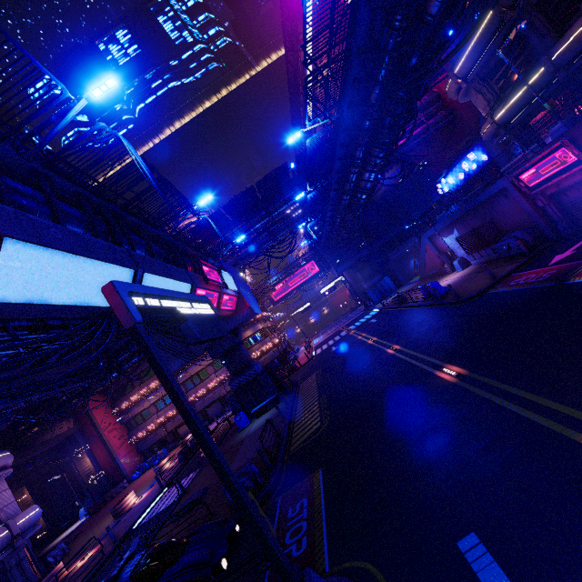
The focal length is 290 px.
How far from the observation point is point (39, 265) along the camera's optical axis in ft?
22.4

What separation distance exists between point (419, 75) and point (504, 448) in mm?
13418

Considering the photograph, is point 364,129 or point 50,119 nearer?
point 50,119

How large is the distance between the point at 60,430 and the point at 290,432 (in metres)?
34.7

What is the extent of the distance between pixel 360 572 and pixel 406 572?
1.05 m

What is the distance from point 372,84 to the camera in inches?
519

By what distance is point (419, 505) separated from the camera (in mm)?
6301

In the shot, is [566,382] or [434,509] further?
[566,382]

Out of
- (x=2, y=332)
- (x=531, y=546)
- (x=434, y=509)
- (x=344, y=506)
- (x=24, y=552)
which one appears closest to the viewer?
(x=531, y=546)

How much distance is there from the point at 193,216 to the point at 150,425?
29214mm

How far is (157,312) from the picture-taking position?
6.93 m

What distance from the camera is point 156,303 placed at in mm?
6820

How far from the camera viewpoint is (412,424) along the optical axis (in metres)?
9.30

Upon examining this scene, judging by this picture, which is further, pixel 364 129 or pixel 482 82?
pixel 482 82

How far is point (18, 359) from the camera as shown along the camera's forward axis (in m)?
6.14

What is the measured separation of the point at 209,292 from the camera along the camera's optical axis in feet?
59.9

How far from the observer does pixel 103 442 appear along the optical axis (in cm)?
3709

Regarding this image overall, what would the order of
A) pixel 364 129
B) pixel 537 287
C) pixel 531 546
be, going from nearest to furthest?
pixel 531 546 → pixel 537 287 → pixel 364 129

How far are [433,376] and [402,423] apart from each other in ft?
9.02

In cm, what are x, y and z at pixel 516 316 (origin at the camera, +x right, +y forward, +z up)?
(893, 1150, -102)

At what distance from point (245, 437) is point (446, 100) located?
41.9m

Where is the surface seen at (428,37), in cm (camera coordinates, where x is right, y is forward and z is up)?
(530, 1120, 975)

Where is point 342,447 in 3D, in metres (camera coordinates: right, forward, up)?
(1.91, 10.80, -5.82)
